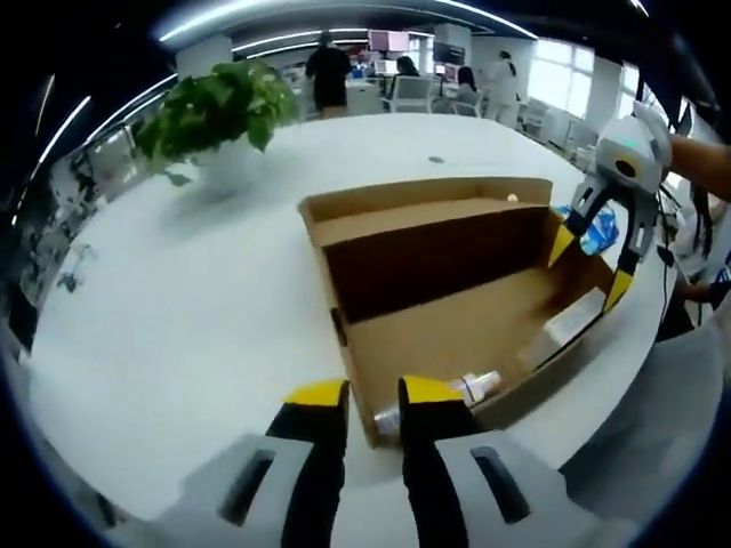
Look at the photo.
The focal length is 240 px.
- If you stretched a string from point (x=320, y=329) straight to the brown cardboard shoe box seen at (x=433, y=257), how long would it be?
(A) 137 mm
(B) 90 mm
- A
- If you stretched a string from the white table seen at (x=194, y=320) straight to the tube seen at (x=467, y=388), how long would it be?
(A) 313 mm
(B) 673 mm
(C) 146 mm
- A
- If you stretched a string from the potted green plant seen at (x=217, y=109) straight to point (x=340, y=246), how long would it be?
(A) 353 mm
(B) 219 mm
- A
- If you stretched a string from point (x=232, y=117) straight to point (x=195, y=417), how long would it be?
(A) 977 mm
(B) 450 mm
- B
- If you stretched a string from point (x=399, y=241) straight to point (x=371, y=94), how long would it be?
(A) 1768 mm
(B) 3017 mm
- B
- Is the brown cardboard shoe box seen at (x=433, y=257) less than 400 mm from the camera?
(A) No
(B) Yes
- B
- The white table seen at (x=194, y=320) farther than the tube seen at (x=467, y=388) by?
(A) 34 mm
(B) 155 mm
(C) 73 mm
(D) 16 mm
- C
